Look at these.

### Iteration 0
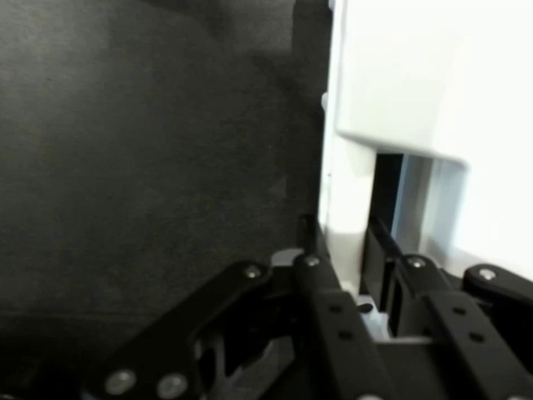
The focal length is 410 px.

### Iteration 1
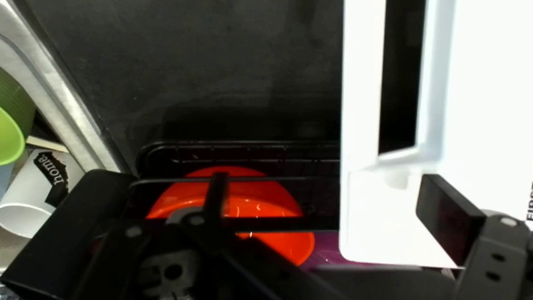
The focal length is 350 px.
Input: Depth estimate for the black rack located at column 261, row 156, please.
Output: 25.9 cm
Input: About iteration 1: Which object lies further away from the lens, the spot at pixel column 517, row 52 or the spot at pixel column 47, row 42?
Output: the spot at pixel column 47, row 42
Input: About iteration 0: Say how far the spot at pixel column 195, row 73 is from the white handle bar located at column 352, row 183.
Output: 8.6 cm
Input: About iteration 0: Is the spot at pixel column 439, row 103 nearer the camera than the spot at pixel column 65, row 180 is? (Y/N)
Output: Y
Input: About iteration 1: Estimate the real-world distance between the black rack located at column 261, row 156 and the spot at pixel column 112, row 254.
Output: 17.1 cm
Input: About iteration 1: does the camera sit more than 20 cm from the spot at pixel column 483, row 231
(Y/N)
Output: N
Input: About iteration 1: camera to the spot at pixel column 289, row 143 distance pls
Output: 25.5 cm
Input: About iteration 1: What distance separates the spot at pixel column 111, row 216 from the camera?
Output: 23.0 cm
